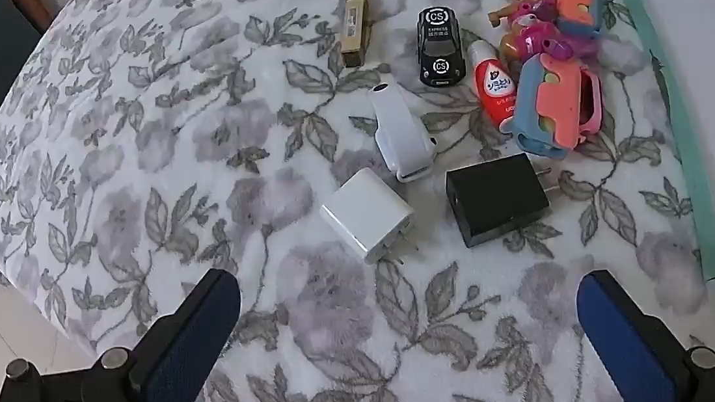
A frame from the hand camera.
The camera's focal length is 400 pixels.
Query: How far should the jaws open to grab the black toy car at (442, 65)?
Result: about 3.2 cm
